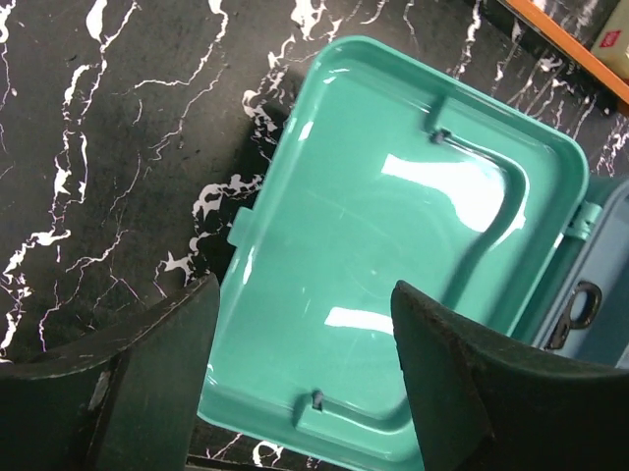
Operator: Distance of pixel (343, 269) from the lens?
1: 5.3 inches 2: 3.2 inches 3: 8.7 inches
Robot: 3
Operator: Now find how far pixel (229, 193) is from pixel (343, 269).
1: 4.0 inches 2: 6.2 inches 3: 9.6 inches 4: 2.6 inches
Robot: 1
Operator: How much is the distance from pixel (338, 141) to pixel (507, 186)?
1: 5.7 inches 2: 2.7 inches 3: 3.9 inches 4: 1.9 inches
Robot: 3
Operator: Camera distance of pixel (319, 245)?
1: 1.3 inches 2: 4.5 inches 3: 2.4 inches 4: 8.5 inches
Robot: 4
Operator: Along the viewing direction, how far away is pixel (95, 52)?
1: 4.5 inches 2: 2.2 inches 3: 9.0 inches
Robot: 3
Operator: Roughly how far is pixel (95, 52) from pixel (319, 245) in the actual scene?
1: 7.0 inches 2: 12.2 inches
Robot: 1
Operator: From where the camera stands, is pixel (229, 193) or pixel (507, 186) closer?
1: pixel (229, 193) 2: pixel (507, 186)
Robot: 2
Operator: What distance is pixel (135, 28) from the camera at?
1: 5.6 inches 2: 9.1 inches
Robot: 2
